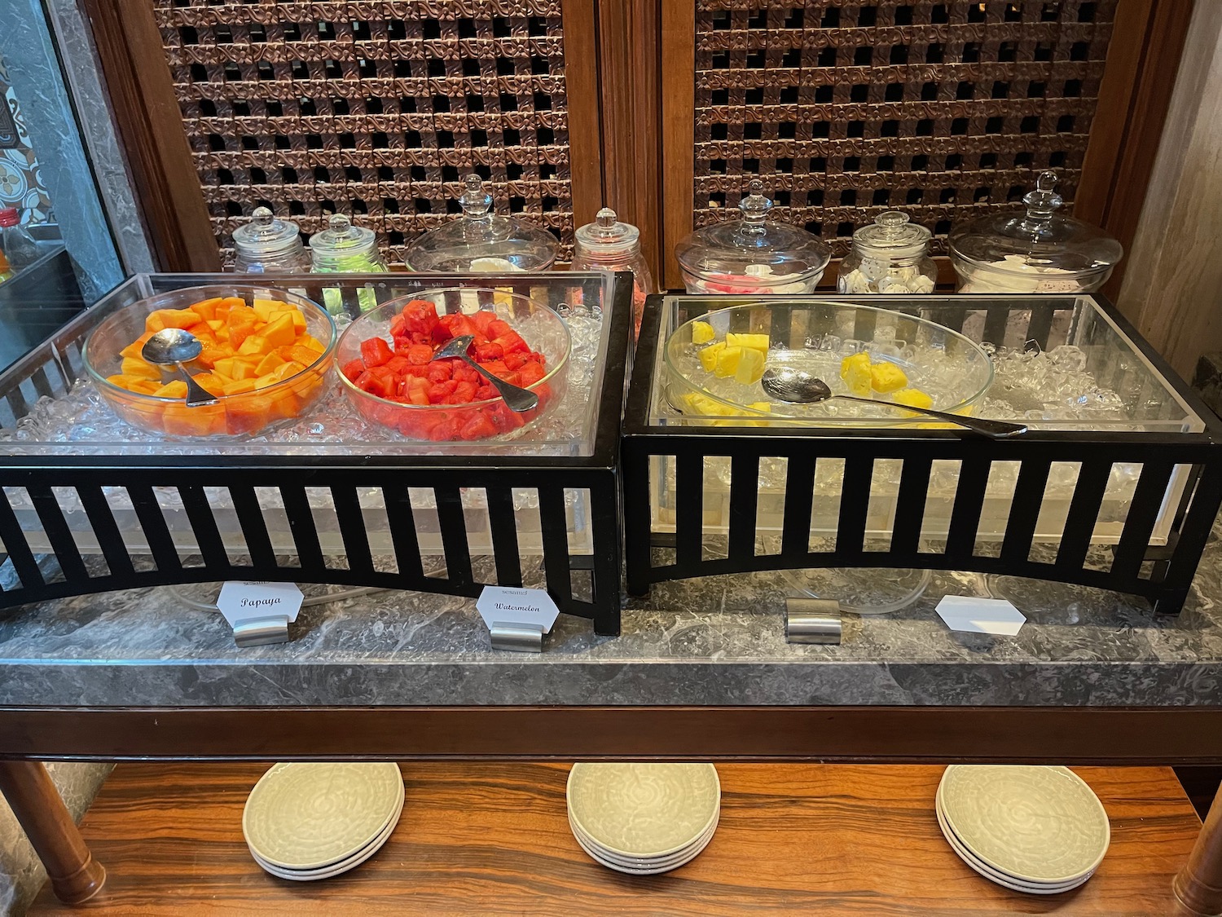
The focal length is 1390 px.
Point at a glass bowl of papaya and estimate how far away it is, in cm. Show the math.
Location: (229, 364)
Endpoints: (87, 369), (334, 350)
Apparent span = √((334 − 87)² + (369 − 350)²) = 248 px
Actual span ≈ 24.7 cm
Distance from the camera = focal length × actual span ÷ apparent span = 1390 × 24.7 ÷ 248 = 138.4 cm
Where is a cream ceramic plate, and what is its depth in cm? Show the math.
Location: (1026, 821)
Endpoints: (938, 787), (1106, 848)
Apparent span = √((1106 − 938)² + (848 − 787)²) = 179 px
Actual span ≈ 20.2 cm
Distance from the camera = focal length × actual span ÷ apparent span = 1390 × 20.2 ÷ 179 = 156.9 cm
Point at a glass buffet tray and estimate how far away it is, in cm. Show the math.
Location: (1026, 389)
Endpoints: (654, 457), (1182, 398)
Apparent span = √((1182 − 654)² + (457 − 398)²) = 531 px
Actual span ≈ 51.3 cm
Distance from the camera = focal length × actual span ÷ apparent span = 1390 × 51.3 ÷ 531 = 134.3 cm
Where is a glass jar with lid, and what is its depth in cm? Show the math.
Location: (1033, 249)
Endpoints: (950, 251), (1121, 247)
Apparent span = √((1121 − 950)² + (251 − 247)²) = 171 px
Actual span ≈ 19.6 cm
Distance from the camera = focal length × actual span ÷ apparent span = 1390 × 19.6 ÷ 171 = 159.3 cm
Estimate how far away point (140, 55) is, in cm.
167.4
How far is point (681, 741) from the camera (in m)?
1.376
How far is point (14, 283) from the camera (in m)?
1.693
